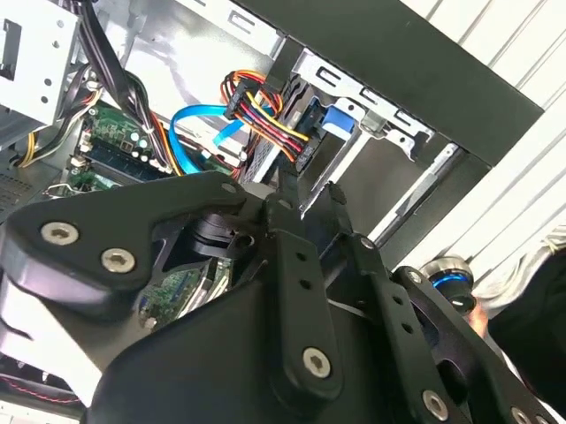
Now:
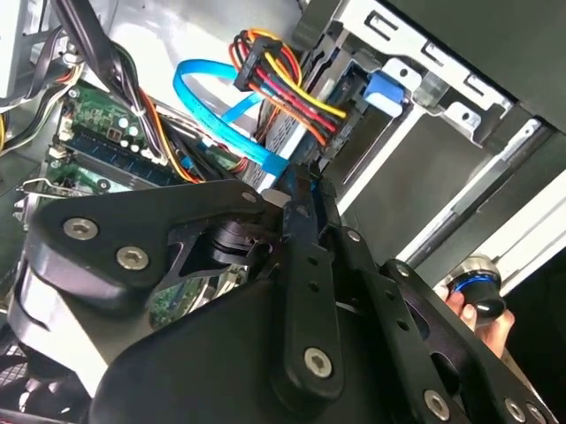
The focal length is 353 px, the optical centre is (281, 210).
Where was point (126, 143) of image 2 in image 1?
[136, 154]
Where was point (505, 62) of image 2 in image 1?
[421, 102]
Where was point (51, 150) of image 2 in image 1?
[73, 160]
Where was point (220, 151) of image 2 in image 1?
[217, 162]
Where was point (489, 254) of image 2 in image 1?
[462, 255]
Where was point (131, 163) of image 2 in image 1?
[141, 171]
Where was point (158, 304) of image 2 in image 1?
[162, 297]
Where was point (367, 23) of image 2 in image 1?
[318, 75]
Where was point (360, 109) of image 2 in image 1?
[320, 134]
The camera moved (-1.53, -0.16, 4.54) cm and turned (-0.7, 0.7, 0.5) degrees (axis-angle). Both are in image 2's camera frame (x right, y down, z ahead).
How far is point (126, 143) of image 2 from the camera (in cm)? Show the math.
In image 1: (136, 154)
Lens distortion: small
Corrected for the turn = (136, 154) rotated by (0.7, -0.7, -0.5) degrees = (130, 151)
Shift in y = 151 - 143 = 8 px, too small to triangulate
Estimated depth ≈ 29.5 cm
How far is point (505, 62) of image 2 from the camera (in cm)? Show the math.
In image 1: (421, 102)
Lens distortion: small
Corrected for the turn = (421, 102) rotated by (0.7, -0.7, -0.5) degrees = (416, 97)
Shift in x = 416 - 505 = -89 px
Pixels from centre = 416 - 281 = 135 px
Depth = (focal length × move right - pixels from centre × move ahead) / shift = (353 × (-1.53) - 135 × 4.54) / (-89) = (-540.09 - 612.9) / (-89) = -1152.99 / (-89) = 13.0 cm
